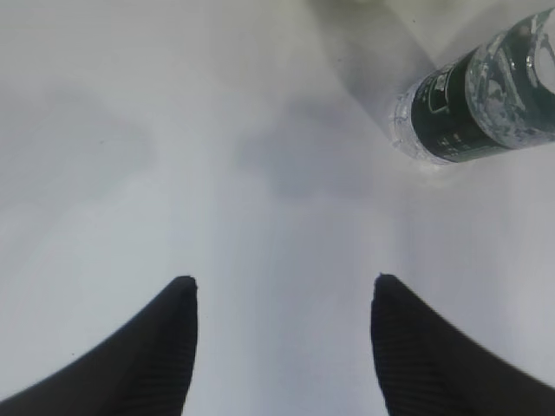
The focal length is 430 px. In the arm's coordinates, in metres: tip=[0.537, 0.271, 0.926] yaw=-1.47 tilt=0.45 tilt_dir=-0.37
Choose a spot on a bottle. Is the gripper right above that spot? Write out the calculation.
Bottle: at (486, 104)
Where the gripper would land: (233, 253)
Error right in the image ≈ 0.103 m
Error up in the image ≈ 0.074 m
Image right, in the arm's axes = (cos(yaw), sin(yaw)) = (cos(-1.47), sin(-1.47)) = (0.101, -0.995)
Image up, in the arm's axes = (-sin(yaw), cos(yaw)) = (0.995, 0.101)
Move = error right × image right + error up × image up = 0.103 × (0.101, -0.995) + 0.074 × (0.995, 0.101) = (0.084, -0.095) m
Goal = tip + move = (0.537, 0.271) + (0.084, -0.095) = (0.621, 0.176) m
Distance to move = √(0.084² + (-0.095)²) = 0.127 m
Lined up (within 0.02 m)? 0.127 ≥ 0.02, so no
